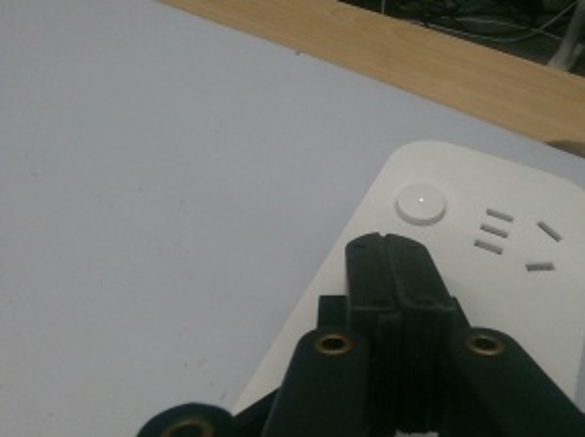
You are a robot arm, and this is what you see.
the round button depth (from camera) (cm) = 13.1
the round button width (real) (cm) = 1.4
